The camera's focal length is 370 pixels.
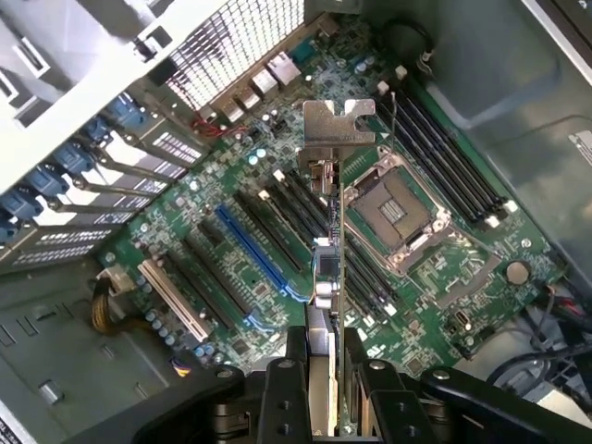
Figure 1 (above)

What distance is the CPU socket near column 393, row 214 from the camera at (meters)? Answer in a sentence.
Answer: The depth of the CPU socket near column 393, row 214 is 0.319 metres.
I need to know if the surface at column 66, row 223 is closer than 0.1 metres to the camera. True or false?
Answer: false
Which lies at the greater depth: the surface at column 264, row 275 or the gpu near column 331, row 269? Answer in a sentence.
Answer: Of the surface at column 264, row 275 and the gpu near column 331, row 269, the more distant from the viewpoint is the surface at column 264, row 275.
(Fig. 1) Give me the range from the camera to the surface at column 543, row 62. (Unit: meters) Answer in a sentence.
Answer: Along the camera's viewing axis, the surface at column 543, row 62 is 0.194 metres out.
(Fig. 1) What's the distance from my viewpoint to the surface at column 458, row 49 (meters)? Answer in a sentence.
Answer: The surface at column 458, row 49 is at a depth of 0.252 metres.
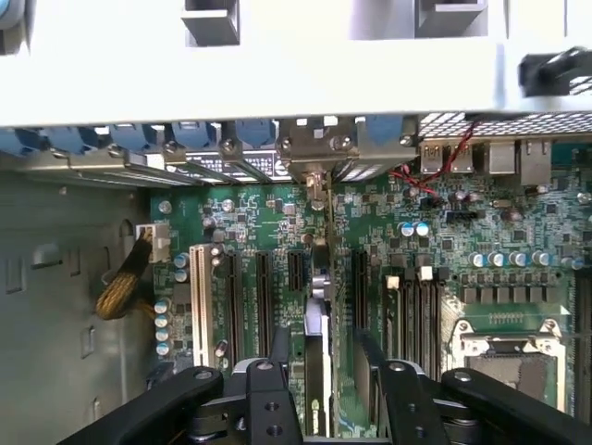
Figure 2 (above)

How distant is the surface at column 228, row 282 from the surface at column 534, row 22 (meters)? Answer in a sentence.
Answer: Between the surface at column 534, row 22 and the surface at column 228, row 282, the distance is 0.272 metres.
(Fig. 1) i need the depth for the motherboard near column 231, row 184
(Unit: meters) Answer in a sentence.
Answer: Relative to the camera, the motherboard near column 231, row 184 sits at a depth of 0.324 metres.
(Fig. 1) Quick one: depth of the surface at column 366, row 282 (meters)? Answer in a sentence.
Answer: The surface at column 366, row 282 sits 0.318 metres from the camera.
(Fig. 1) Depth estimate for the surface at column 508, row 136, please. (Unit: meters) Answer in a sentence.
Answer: The surface at column 508, row 136 sits 0.270 metres from the camera.
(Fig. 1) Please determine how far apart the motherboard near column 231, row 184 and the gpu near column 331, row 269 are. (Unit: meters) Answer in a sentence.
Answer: distance from the motherboard near column 231, row 184 to the gpu near column 331, row 269 is roughly 0.200 metres
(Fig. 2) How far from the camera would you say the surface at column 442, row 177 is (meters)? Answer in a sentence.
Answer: Relative to the camera, the surface at column 442, row 177 sits at a depth of 0.229 metres.
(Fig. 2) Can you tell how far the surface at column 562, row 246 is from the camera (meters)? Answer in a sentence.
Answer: The z-distance from the camera to the surface at column 562, row 246 is 0.231 metres.
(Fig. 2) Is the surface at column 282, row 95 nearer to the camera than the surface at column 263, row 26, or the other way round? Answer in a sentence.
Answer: Depth-wise, of the surface at column 263, row 26 and the surface at column 282, row 95, the nearer is the surface at column 282, row 95.
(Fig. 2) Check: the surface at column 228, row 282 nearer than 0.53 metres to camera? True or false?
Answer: true
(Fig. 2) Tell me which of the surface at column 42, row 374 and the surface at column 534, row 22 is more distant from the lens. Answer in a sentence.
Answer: Of the surface at column 42, row 374 and the surface at column 534, row 22, the more remote from the camera is the surface at column 534, row 22.
